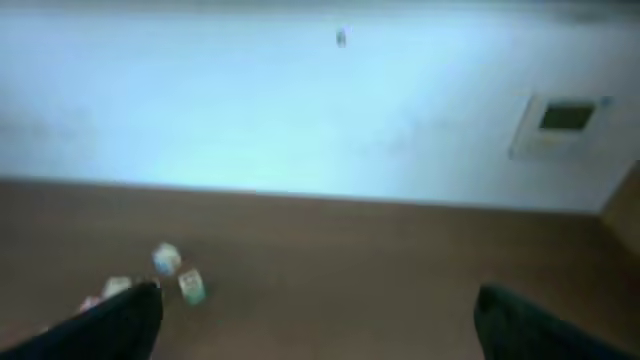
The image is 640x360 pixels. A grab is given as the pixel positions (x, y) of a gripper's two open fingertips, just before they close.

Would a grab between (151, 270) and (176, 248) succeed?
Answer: Yes

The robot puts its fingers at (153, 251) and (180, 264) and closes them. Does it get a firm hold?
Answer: Yes

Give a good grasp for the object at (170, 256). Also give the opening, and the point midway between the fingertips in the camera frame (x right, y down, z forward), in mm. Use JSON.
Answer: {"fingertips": [[148, 249], [185, 267]], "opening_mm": 85, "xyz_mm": [-262, 139, 563]}

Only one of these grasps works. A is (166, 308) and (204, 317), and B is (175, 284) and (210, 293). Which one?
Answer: B

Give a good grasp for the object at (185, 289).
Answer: [[175, 293], [209, 281]]

